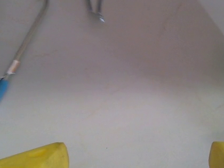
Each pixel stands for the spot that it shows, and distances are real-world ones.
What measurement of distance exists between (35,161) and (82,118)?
0.567ft

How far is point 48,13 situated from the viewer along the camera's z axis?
273mm

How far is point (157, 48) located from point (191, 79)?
72mm

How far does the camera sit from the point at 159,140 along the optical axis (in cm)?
27.0

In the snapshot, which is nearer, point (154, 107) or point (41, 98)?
point (41, 98)

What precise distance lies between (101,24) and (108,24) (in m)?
0.010

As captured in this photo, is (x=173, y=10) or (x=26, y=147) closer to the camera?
(x=26, y=147)

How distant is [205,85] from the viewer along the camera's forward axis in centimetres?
31.5

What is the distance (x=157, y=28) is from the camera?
12.53 inches

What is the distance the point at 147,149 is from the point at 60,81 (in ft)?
0.445

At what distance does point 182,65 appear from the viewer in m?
0.313

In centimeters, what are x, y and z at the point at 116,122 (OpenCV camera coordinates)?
(0.6, 4.7, 26.1)

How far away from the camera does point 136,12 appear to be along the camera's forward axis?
12.38 inches

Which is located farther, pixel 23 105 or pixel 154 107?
pixel 154 107

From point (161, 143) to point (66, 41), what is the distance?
0.583 ft

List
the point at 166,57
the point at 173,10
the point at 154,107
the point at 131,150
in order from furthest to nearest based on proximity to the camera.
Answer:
the point at 173,10 > the point at 166,57 > the point at 154,107 > the point at 131,150

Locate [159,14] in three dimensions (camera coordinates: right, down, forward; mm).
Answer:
(77, -112, 327)

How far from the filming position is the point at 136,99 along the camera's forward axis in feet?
0.906

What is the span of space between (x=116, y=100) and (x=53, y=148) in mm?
183

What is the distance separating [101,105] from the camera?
0.856 feet

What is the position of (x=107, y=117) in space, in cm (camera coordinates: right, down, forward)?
(-0.5, 4.1, 25.9)

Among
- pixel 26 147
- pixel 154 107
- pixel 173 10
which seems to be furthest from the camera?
pixel 173 10

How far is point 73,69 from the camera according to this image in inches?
10.37
